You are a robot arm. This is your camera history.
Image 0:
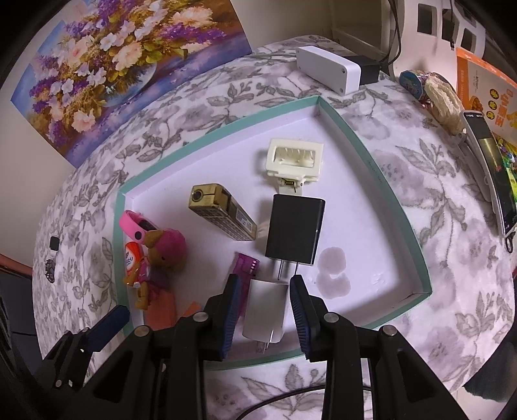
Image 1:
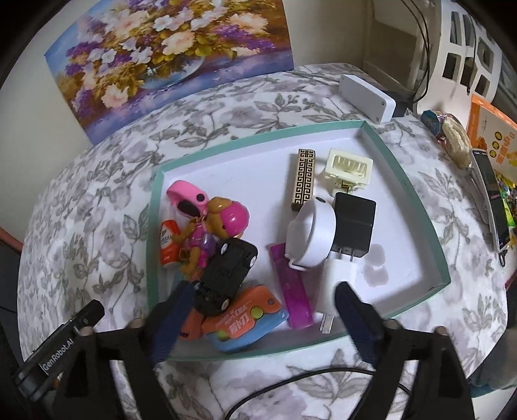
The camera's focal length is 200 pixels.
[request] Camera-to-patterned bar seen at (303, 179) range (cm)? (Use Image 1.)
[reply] The patterned bar seen at (303, 179) sits about 20.5 centimeters away.
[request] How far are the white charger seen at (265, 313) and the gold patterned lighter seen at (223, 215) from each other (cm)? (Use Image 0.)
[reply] About 7.0 centimeters.
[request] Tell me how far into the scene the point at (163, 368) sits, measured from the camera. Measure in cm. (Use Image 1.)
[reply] That's 15.6 centimeters.
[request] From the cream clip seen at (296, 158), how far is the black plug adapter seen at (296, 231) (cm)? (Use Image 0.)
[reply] Approximately 6.9 centimeters.
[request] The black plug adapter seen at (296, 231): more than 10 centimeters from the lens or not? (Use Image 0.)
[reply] yes
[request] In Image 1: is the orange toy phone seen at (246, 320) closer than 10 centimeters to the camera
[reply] no
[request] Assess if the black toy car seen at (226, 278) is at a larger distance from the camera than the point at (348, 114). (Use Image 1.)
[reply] no
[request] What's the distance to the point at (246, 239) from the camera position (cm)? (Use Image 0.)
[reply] I'd say 17.8 centimeters.
